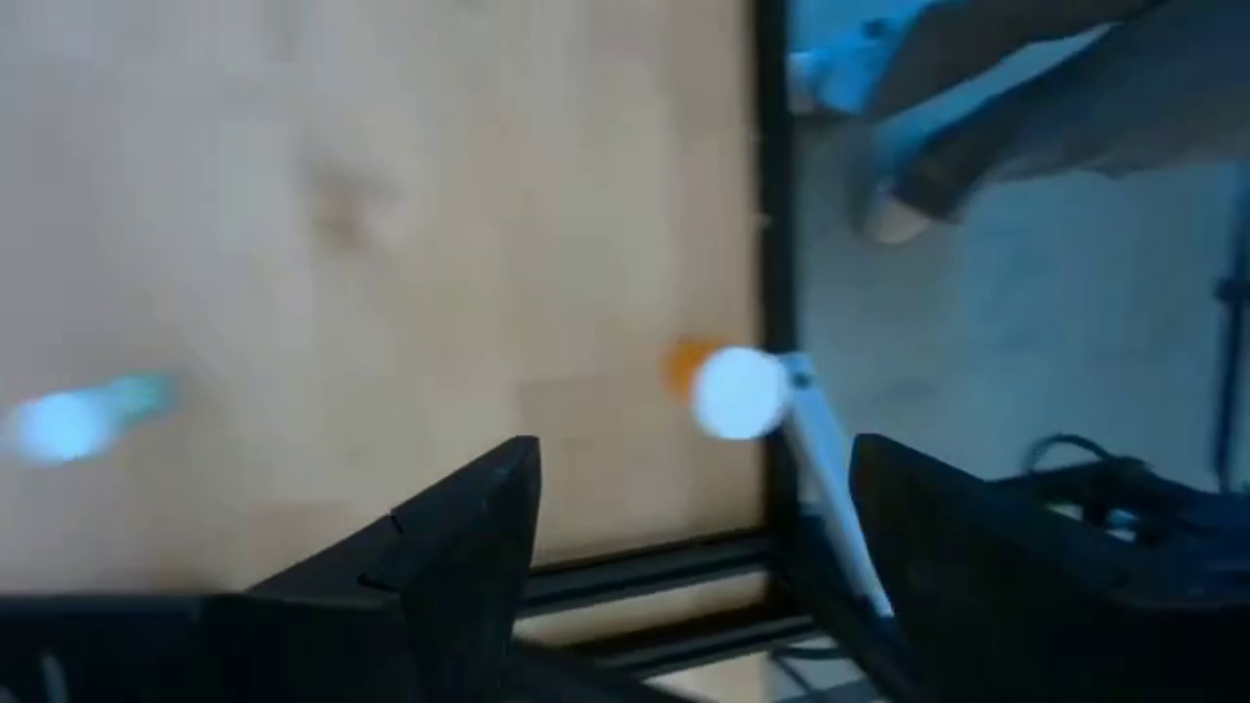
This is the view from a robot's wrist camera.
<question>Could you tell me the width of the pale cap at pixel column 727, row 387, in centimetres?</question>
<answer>It measures about 5.0 centimetres.</answer>
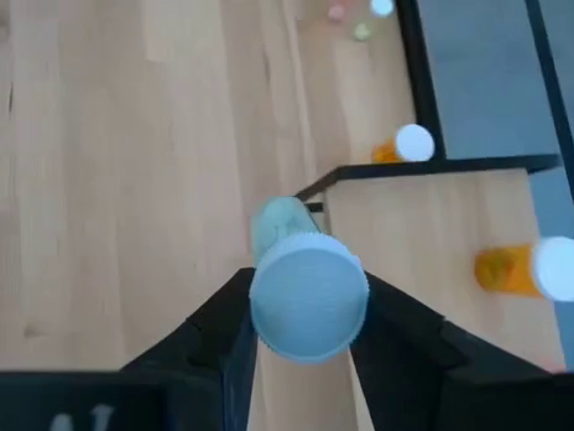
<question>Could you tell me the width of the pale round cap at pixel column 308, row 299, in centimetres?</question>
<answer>It measures about 2.5 centimetres.</answer>
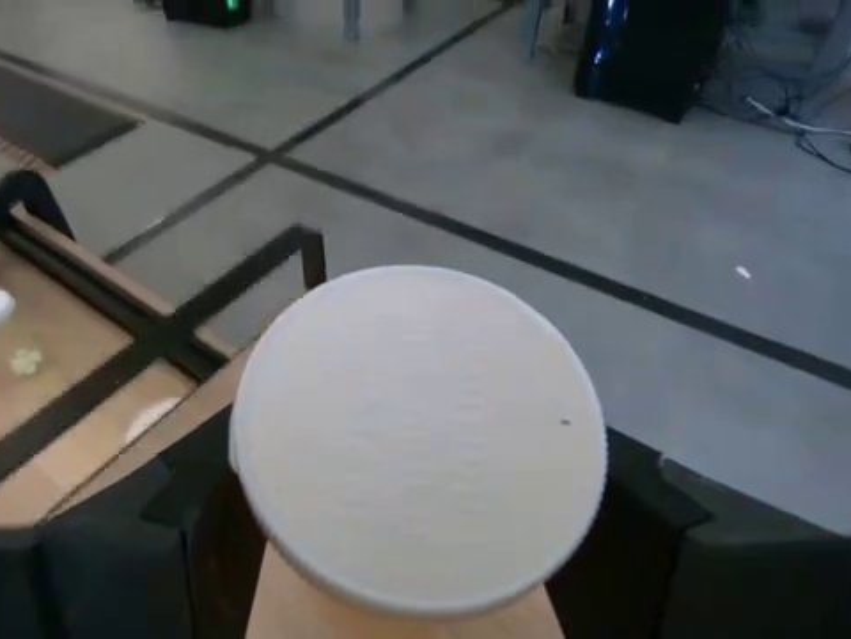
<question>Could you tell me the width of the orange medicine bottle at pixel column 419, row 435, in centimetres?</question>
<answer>It measures about 4.8 centimetres.</answer>
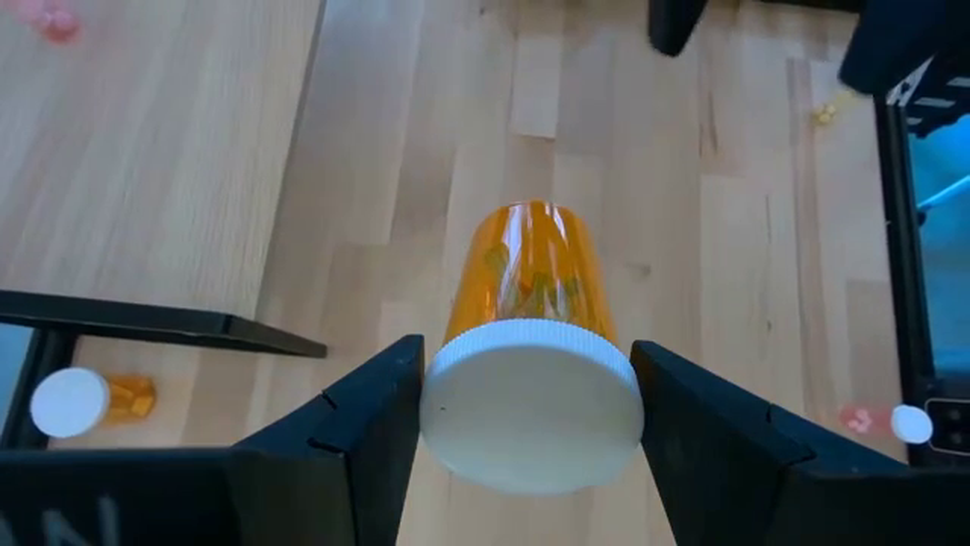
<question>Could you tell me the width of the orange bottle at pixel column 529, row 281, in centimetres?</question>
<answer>It measures about 3.6 centimetres.</answer>
